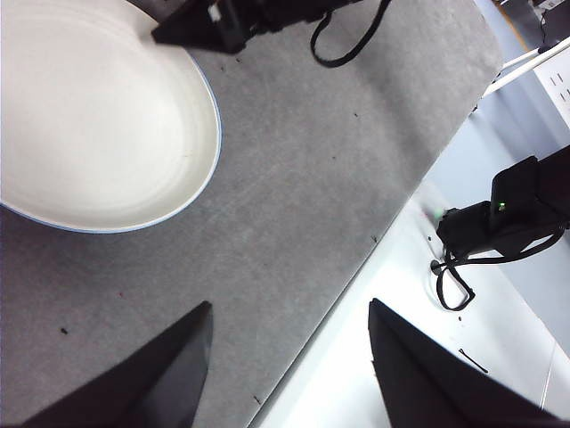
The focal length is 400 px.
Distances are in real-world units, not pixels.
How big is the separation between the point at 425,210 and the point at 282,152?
22.5cm

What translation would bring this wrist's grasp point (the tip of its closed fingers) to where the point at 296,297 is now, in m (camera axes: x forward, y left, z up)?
(0.263, -0.003, -0.049)

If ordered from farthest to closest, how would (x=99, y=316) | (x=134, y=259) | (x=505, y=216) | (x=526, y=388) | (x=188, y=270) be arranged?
(x=526, y=388)
(x=505, y=216)
(x=188, y=270)
(x=134, y=259)
(x=99, y=316)

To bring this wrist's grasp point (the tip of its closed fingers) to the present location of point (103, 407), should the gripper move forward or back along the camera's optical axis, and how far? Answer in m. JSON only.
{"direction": "back", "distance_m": 0.052}

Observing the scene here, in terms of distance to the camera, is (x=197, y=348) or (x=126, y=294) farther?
(x=126, y=294)

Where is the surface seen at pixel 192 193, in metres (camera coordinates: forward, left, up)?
(0.311, 0.076, 0.016)

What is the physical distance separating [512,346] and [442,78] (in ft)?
1.373

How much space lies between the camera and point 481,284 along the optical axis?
55.8cm

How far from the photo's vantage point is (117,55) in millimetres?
335

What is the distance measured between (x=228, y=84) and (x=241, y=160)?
3.24 inches

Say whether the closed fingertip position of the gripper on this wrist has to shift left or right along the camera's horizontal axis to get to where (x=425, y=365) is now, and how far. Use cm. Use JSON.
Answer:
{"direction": "right", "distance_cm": 2.6}

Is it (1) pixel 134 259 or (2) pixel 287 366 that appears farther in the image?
(2) pixel 287 366

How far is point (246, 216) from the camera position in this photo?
380 millimetres

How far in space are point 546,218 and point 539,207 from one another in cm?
1.3

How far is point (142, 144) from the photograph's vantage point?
0.329 metres

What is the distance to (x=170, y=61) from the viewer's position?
36.4 cm

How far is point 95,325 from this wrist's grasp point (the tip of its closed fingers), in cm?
21.8

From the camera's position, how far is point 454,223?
0.525 m

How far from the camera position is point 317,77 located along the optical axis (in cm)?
48.9

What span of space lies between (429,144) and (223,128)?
0.329 meters

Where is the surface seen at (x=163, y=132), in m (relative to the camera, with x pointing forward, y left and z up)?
(0.341, 0.108, 0.069)

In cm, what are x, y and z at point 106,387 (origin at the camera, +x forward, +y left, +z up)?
(7.7, 3.5, -3.3)

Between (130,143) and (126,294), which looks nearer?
(126,294)

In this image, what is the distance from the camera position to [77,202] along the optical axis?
0.955ft

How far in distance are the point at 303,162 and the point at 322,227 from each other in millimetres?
74

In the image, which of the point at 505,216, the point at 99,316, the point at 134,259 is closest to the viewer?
the point at 99,316

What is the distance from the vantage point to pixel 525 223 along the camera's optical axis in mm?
441
